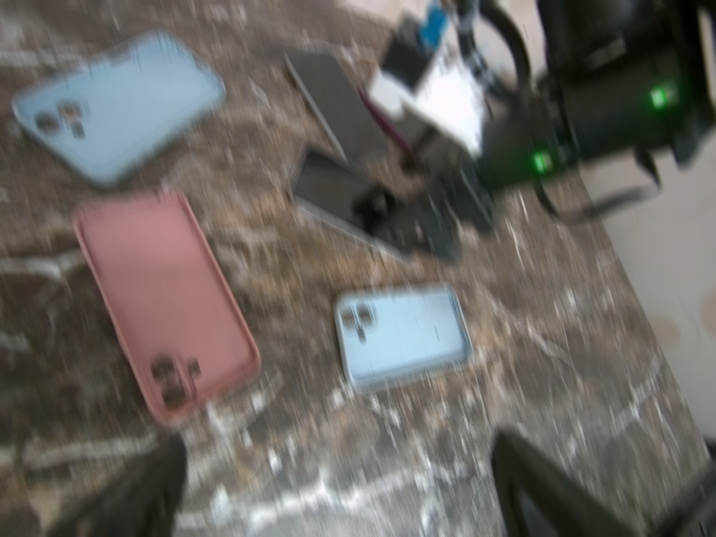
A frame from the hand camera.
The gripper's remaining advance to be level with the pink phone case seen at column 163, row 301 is 5.1 inches.
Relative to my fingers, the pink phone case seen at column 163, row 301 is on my left.
